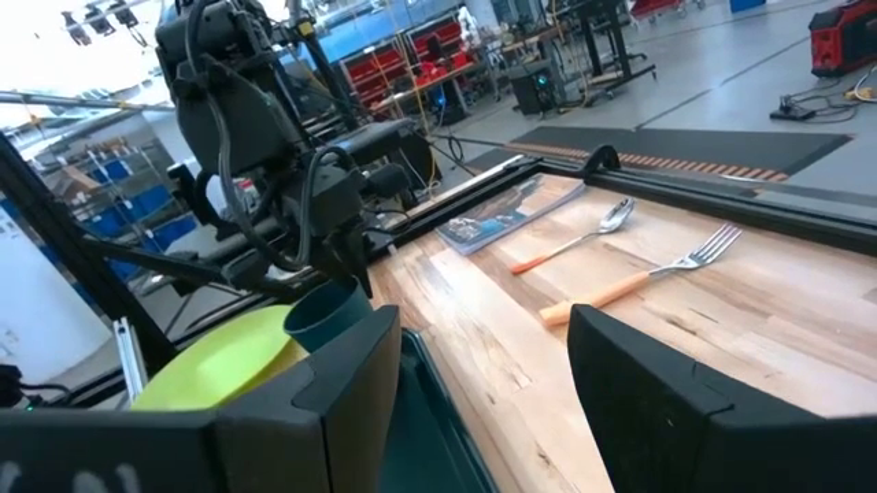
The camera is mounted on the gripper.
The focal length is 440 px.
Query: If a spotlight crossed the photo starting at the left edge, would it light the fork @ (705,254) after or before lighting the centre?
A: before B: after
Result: B
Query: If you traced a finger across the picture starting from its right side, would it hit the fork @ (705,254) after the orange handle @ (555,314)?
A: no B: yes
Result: A
